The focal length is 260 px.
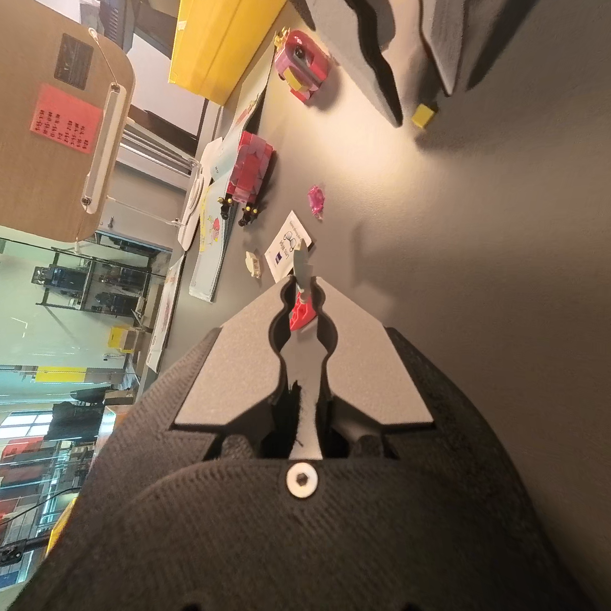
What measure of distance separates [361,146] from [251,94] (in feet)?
1.09

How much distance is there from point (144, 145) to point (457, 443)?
465.1 centimetres

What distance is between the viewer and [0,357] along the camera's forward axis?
489.0cm

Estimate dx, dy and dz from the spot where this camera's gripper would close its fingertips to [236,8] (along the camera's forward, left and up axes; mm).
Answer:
(212, 99, 407)

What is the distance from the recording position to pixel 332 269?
0.568 ft

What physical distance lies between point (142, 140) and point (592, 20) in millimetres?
4452

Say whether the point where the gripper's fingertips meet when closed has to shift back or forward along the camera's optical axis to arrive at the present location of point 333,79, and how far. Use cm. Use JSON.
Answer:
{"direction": "forward", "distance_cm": 6.9}

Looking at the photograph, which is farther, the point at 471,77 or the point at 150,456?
the point at 471,77

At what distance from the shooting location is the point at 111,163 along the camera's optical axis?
43.7 centimetres

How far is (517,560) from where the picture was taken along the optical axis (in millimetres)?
41

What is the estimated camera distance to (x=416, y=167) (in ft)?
0.45

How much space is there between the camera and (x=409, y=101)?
0.15 meters

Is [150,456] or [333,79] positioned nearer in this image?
[150,456]

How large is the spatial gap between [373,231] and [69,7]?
18.347 feet

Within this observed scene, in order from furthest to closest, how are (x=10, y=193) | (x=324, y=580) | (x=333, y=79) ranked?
(x=10, y=193) → (x=333, y=79) → (x=324, y=580)

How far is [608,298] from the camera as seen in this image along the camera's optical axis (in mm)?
76

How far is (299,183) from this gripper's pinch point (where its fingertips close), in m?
0.12

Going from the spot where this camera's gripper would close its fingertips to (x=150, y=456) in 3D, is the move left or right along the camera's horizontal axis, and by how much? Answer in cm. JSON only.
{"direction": "left", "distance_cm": 3.5}

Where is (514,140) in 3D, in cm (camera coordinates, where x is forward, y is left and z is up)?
(10.4, -8.5, 6.7)

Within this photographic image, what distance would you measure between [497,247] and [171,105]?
5.29m

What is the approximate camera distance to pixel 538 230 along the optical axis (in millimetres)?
92

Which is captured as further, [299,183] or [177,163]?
[177,163]

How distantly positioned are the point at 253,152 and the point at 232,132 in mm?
173

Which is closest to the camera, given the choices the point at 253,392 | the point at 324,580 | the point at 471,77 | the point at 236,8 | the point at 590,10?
the point at 324,580

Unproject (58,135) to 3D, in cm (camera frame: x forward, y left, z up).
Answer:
(41.5, 40.1, 27.5)

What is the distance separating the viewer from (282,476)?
0.166 ft

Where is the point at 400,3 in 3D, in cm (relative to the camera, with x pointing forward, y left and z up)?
(17.5, -6.5, 20.6)
